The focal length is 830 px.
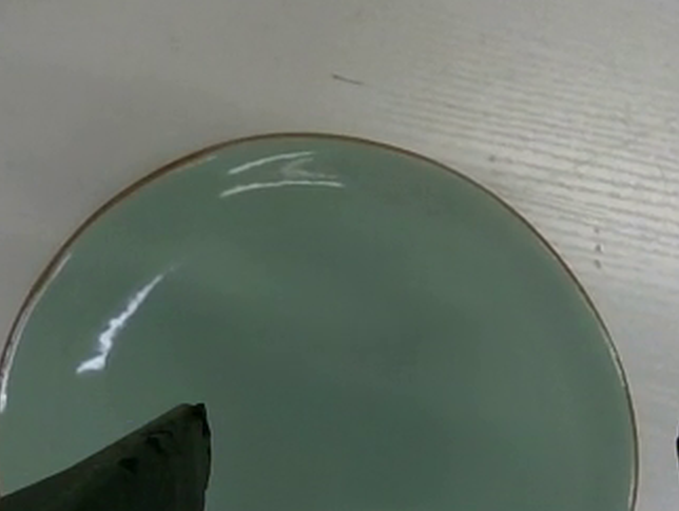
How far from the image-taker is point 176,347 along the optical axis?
10.72 inches

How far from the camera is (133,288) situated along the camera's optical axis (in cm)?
26.7

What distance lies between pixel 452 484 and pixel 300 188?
107 millimetres

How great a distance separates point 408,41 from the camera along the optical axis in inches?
10.23

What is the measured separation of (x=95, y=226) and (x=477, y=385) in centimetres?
12.6

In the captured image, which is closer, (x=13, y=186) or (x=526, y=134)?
(x=526, y=134)

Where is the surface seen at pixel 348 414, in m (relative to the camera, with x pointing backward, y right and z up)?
(-0.268, 0.003, -0.051)

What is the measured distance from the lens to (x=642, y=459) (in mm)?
259

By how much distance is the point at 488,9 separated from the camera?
10.07 inches

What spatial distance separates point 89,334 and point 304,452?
7.6cm

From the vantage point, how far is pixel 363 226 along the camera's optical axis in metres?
0.258

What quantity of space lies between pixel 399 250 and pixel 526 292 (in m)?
0.042

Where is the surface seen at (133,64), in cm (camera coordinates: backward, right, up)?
(-27.3, -6.3, 5.9)

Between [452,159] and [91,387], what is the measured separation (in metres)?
0.133

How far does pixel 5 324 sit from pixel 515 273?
0.546 ft

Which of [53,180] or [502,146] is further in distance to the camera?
[53,180]

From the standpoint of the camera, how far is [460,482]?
26.5cm

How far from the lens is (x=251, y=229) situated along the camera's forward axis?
26.2 centimetres

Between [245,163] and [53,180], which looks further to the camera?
[53,180]

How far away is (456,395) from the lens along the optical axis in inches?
10.37

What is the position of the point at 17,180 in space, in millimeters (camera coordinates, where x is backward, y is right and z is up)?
(-281, -101, 24)
